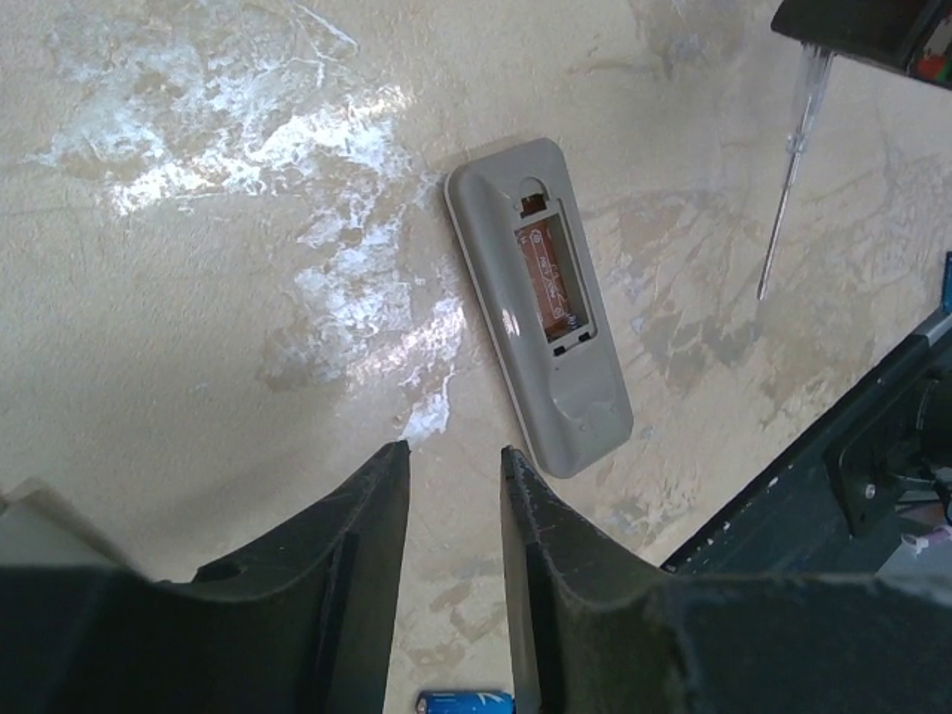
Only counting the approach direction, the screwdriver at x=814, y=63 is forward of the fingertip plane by 187 mm.
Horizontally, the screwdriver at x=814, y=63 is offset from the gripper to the right.
